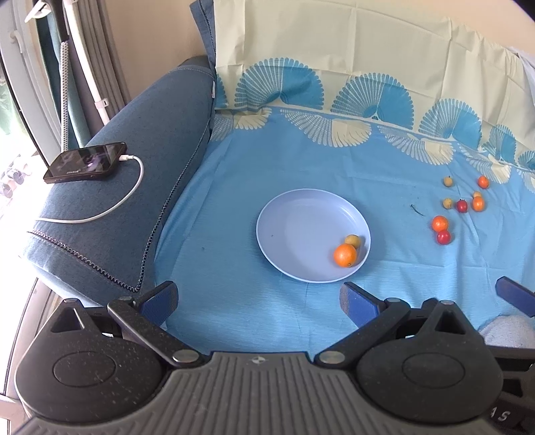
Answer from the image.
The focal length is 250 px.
**Which of the two gets the larger horizontal pixel coordinate, the red tomato seen at (443, 236) or the small yellow fruit seen at (351, 239)?
Options: the small yellow fruit | the red tomato**
the red tomato

**If you average the pixel positions of the red tomato seen at (443, 236) and the small yellow fruit seen at (351, 239), is the result to the left or right of the red tomato seen at (443, 236)?
Options: left | right**
left

**On a crowded shelf, which would be harder to squeeze into a gap, the small orange fruit seen at (344, 256) or the pale blue plate seen at (301, 225)?
Options: the pale blue plate | the small orange fruit**
the pale blue plate

